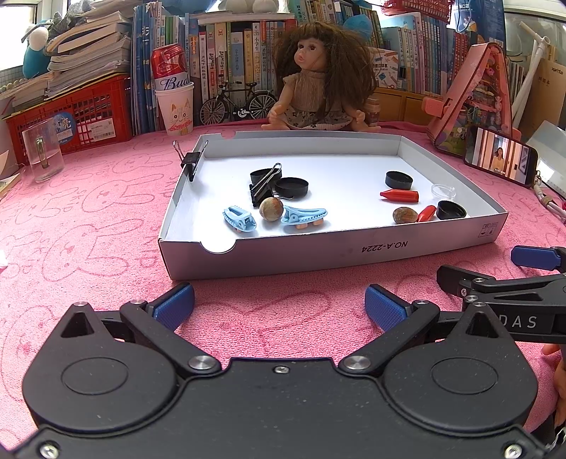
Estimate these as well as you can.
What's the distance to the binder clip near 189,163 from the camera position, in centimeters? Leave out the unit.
24.1

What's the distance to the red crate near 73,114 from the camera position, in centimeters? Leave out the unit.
40.5

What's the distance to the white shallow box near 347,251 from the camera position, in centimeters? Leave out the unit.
16.7

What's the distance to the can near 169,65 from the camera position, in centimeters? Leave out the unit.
37.4

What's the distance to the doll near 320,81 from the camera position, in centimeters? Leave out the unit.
43.1

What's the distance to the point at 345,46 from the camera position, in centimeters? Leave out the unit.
37.1

